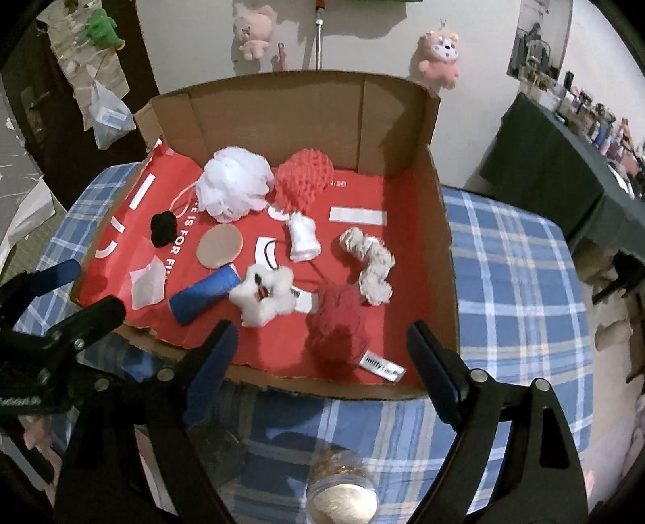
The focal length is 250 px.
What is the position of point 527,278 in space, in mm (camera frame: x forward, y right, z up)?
(226, 254, -26)

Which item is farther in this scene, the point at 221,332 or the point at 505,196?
the point at 505,196

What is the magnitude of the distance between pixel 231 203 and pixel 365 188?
16.2 cm

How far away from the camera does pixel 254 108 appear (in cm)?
24.8

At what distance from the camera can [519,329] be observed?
196 millimetres

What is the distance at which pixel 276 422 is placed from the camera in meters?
0.17

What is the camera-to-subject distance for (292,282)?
0.763ft

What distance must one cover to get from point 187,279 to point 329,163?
0.668 feet

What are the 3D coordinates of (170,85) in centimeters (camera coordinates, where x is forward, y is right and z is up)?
(93.9, -82.5, 94.6)

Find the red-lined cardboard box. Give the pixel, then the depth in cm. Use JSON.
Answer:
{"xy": [439, 225], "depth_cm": 18.5}

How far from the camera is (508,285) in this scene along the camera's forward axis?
22.4cm

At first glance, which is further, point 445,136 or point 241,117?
point 445,136

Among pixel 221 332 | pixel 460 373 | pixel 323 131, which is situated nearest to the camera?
pixel 460 373

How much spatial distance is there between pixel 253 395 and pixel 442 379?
164mm

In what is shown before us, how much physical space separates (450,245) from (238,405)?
21.0cm

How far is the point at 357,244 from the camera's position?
21.7 cm

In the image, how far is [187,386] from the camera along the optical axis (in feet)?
0.20

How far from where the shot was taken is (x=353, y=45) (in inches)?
28.87
